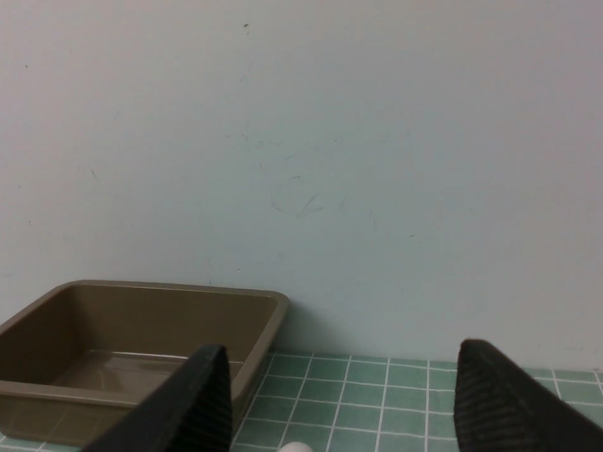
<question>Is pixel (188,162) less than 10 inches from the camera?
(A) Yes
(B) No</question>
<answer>(B) No</answer>
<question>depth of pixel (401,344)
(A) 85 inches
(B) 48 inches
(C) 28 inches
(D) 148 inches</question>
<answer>(C) 28 inches</answer>
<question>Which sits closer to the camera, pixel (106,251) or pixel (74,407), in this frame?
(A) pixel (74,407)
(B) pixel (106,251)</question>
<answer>(A) pixel (74,407)</answer>
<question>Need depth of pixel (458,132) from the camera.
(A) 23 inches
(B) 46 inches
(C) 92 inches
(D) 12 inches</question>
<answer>(A) 23 inches</answer>
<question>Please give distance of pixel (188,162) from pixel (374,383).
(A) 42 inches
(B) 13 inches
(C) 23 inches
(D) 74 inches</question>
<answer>(B) 13 inches</answer>
